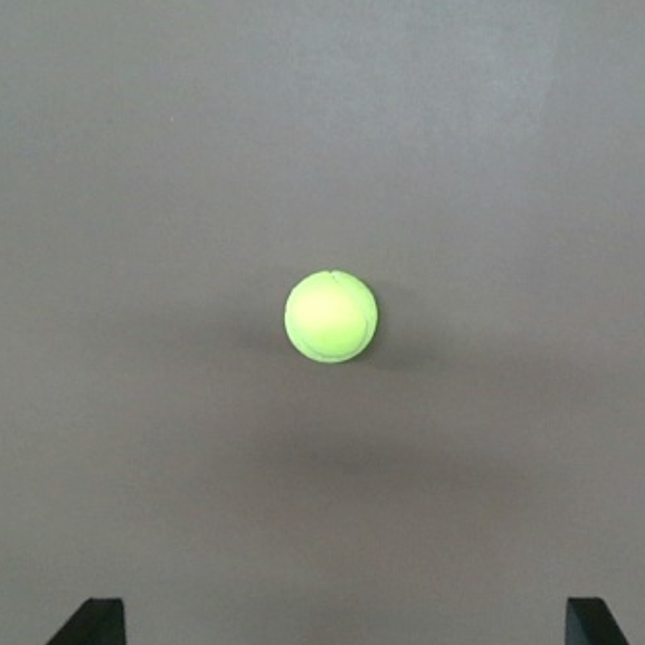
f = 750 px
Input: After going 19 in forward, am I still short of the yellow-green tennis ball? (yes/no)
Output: No
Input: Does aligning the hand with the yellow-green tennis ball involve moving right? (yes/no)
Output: No
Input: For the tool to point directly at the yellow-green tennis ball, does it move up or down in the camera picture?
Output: Up
